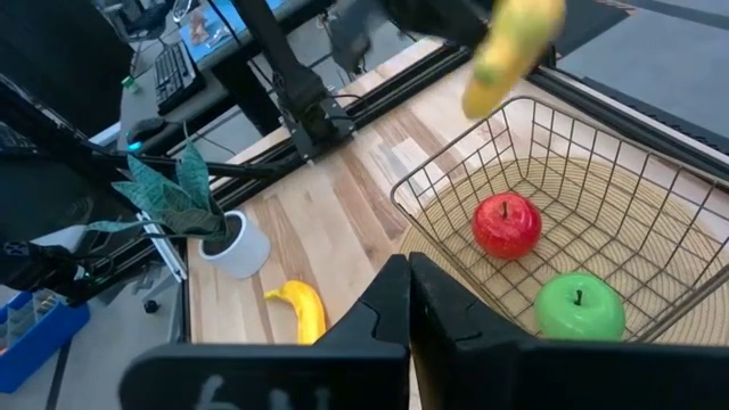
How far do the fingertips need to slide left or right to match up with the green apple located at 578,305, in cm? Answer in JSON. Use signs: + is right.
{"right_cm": 18.9}
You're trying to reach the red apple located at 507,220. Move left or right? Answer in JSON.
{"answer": "right"}
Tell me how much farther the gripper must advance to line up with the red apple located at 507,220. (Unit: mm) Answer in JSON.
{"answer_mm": 309}
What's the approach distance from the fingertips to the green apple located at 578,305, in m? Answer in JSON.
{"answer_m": 0.201}
